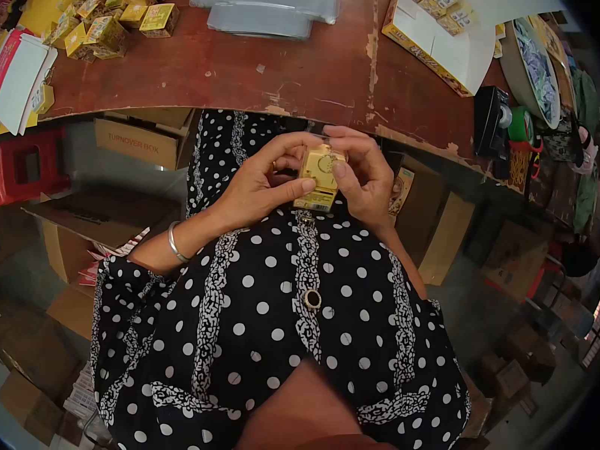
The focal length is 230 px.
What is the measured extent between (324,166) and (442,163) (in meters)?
1.151

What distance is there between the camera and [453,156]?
36.0cm

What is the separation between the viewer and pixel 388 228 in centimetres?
31.0

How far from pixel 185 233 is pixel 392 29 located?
42.8 centimetres

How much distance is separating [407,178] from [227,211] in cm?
78.8

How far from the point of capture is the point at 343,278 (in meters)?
0.209

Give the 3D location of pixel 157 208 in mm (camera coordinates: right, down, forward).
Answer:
(-681, -78, 965)

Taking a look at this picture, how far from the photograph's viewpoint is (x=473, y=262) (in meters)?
1.162

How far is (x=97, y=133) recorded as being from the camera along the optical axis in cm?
56.5

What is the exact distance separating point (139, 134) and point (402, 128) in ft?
2.602

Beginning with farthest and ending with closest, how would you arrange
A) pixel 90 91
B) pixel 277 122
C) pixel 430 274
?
pixel 430 274 → pixel 277 122 → pixel 90 91

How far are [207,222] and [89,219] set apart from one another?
56.2 cm

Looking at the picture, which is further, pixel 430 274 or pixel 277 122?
pixel 430 274

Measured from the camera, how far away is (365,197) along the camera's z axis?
0.862 feet

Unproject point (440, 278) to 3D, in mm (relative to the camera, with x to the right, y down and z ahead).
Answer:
(655, 250, 913)

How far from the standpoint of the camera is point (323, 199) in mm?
287

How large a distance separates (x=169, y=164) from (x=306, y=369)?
0.768 metres

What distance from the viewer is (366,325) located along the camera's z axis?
0.612 ft

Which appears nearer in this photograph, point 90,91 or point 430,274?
point 90,91

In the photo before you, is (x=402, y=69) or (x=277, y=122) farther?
(x=277, y=122)

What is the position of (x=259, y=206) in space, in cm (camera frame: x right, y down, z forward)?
(-4.5, -2.1, 25.6)

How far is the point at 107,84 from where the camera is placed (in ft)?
0.739

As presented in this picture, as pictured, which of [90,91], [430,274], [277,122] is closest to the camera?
[90,91]
